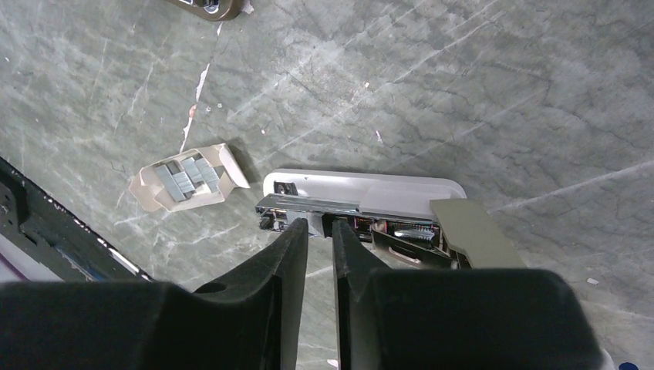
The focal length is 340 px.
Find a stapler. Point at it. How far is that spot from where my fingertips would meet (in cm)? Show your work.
Where the fingertips would meet: pixel (320, 225), depth: about 14.9 cm
Stapler: pixel (412, 215), depth: about 13.7 cm
Ahead = object depth - fingertip depth = 13.7 - 14.9 = -1.2 cm
Right of the fingertips: about 3.8 cm
Down from the fingertips: about -0.6 cm
Total distance = sqrt(ahead^2 + right^2 + down^2) = sqrt((-1.2)^2 + 3.8^2 + (-0.6)^2) = 4.0 cm
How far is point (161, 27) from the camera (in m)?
0.17
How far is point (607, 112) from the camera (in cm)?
12.0
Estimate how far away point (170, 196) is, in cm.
22.6
